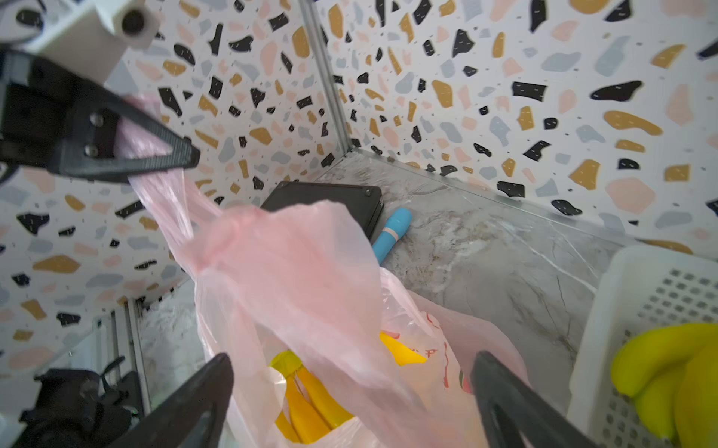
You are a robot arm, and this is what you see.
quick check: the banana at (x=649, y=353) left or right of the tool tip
Right, no doubt.
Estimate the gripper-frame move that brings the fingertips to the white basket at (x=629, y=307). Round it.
Shift 35 cm right, 14 cm down and 18 cm forward.
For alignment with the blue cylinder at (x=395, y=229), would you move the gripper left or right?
For the blue cylinder at (x=395, y=229), it's right.
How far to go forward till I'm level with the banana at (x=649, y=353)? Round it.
Close to 13 cm.
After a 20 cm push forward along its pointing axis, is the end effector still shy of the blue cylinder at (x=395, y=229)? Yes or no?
yes
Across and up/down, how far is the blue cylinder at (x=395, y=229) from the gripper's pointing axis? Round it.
Shift 8 cm right and 15 cm down.
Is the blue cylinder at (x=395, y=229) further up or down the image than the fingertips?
The blue cylinder at (x=395, y=229) is further up in the image.
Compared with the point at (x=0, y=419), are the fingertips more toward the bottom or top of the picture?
The fingertips are nearer the top of the picture than the point at (x=0, y=419).
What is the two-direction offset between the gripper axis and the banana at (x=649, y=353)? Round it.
Aligning the claw with the banana at (x=649, y=353) in the gripper's frame takes 32 cm right and 15 cm down.
